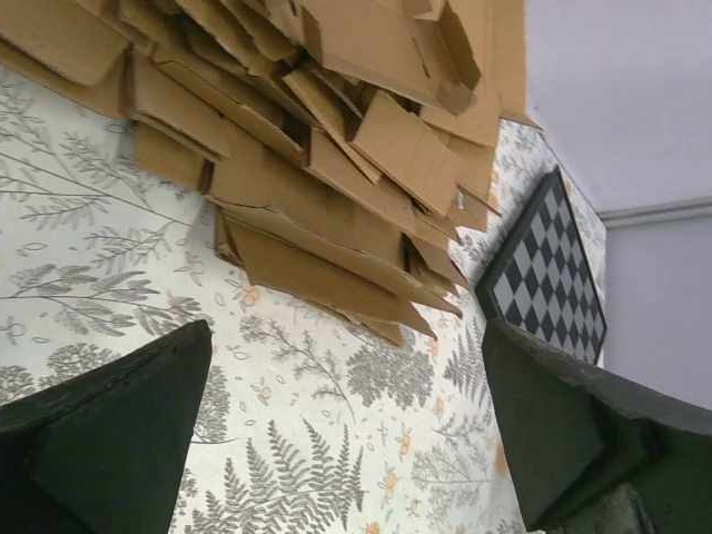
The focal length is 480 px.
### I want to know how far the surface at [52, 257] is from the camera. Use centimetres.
23 cm.

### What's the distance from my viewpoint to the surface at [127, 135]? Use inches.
10 in.

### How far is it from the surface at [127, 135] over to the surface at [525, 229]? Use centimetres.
48 cm.

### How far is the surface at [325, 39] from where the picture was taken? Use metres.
0.28 m.

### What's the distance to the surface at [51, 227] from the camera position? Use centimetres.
23 cm.

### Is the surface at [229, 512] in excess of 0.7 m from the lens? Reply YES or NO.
NO.

